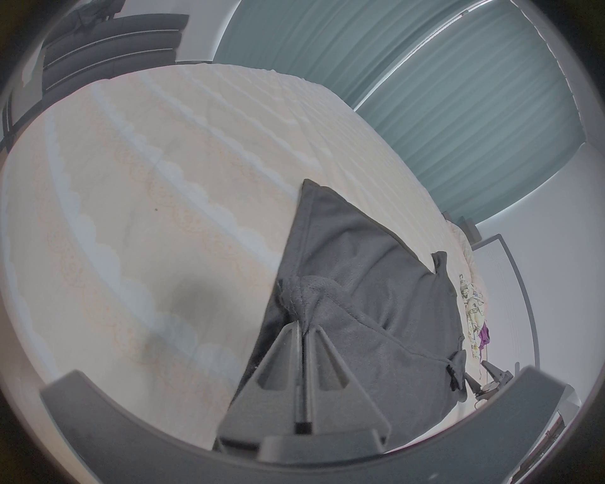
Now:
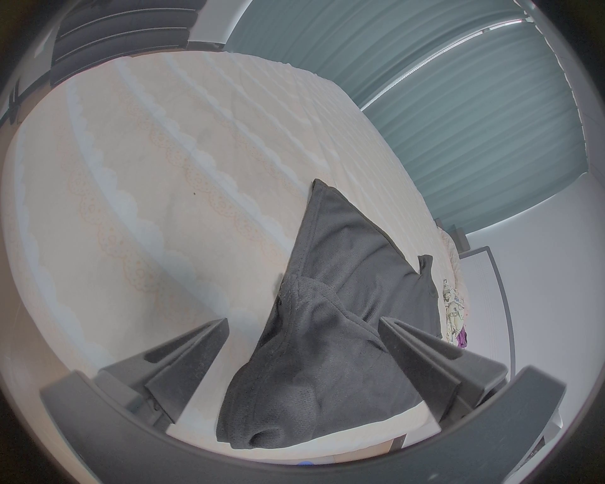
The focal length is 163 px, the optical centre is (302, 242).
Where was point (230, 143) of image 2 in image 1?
[202, 150]
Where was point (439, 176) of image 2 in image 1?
[441, 168]
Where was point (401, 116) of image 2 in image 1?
[395, 111]
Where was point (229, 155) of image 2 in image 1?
[200, 163]
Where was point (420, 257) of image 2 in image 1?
[433, 255]
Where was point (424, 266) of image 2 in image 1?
[439, 264]
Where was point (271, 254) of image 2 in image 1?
[250, 273]
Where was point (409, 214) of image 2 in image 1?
[417, 210]
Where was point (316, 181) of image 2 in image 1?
[305, 181]
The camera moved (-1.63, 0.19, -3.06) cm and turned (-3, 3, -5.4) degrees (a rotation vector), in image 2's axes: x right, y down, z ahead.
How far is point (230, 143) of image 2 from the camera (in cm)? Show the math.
Match in image 1: (202, 150)
Lens distortion: too large to triangulate
Depth ≈ 14.9 cm
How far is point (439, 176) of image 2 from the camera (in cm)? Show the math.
Match in image 1: (441, 168)
Lens distortion: too large to triangulate
Depth ≈ 120.0 cm
